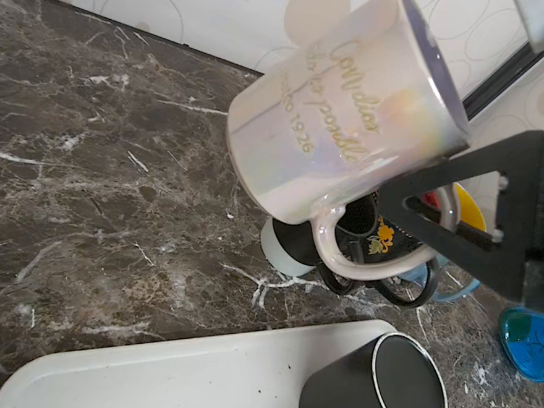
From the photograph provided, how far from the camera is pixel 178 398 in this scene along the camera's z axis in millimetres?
316

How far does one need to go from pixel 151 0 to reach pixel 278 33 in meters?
0.184

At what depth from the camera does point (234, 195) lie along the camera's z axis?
0.465 meters

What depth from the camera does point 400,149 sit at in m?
0.186

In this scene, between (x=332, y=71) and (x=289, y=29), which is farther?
(x=289, y=29)

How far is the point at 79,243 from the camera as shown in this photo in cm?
34.5

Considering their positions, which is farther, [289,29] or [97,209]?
[289,29]

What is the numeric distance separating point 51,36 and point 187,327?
0.315 meters

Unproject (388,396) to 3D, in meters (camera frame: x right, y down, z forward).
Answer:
(0.085, 0.131, 0.296)

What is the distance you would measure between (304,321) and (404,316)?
16.0 centimetres

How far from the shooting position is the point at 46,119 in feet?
1.279

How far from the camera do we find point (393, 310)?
503mm

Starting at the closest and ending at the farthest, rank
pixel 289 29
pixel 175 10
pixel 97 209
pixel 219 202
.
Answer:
1. pixel 97 209
2. pixel 219 202
3. pixel 175 10
4. pixel 289 29

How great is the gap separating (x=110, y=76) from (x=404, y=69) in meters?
0.375

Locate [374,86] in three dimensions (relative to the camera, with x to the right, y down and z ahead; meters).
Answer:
(0.044, -0.047, 0.175)

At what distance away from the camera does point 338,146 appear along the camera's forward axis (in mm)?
191

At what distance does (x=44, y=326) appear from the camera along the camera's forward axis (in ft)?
0.986
